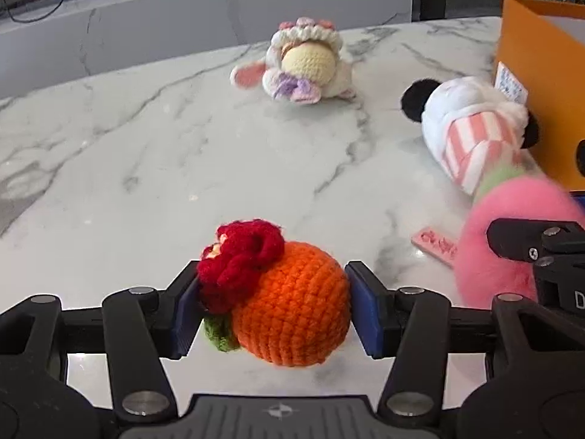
Okay, so there's the crochet doll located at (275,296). Is the pink ball farther from the camera than that, or closer?
=> farther
one word, left or right: which side of the pink ball is the crochet doll on in the picture?
=> left
With fingers that open to 27 mm, is the crochet doll too wide for the gripper to close around it?
=> yes
